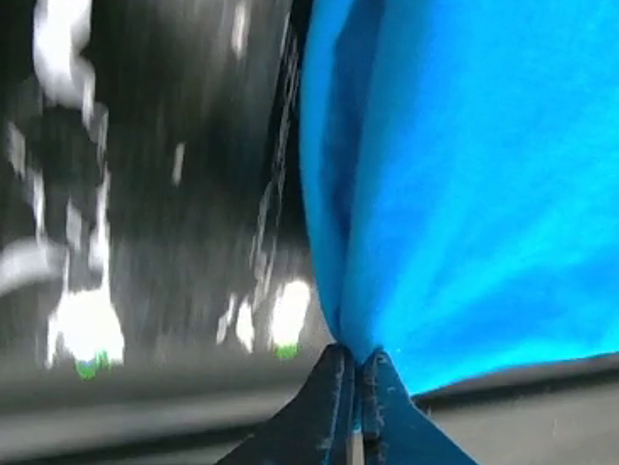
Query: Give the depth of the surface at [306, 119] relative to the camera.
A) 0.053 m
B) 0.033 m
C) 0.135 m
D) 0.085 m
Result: C) 0.135 m
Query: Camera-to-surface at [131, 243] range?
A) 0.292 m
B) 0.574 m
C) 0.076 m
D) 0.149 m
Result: D) 0.149 m
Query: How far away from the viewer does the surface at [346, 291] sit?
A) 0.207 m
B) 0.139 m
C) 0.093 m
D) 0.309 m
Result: B) 0.139 m
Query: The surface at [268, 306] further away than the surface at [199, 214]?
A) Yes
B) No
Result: A) Yes
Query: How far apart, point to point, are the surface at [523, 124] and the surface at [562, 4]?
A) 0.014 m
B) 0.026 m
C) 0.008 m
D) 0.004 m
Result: B) 0.026 m
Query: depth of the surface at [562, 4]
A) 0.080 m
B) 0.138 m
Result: B) 0.138 m
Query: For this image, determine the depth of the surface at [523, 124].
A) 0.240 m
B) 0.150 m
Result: B) 0.150 m
